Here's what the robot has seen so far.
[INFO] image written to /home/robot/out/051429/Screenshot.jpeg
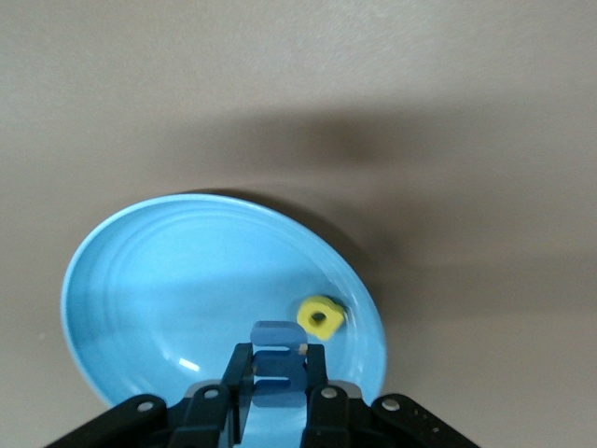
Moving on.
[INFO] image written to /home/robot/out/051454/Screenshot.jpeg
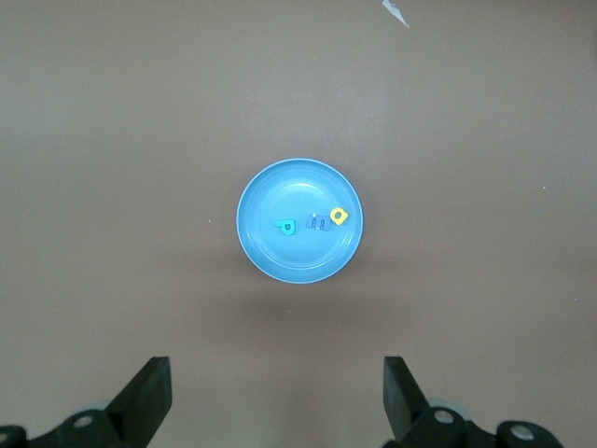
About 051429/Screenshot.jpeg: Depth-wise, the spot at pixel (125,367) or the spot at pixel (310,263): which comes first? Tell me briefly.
The nearer one is the spot at pixel (310,263).
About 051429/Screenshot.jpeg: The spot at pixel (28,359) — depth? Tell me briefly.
That's 0.275 m.
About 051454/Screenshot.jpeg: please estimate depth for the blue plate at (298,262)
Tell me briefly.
Estimated at 0.588 m.
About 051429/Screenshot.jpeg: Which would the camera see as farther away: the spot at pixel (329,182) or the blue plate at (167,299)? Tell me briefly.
The blue plate at (167,299) is further away.
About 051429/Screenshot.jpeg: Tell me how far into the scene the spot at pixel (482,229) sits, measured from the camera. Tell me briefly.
Depth: 0.194 m.
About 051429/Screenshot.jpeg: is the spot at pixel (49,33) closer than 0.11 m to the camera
No
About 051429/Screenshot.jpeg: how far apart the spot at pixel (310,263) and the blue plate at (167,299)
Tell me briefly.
0.096 m
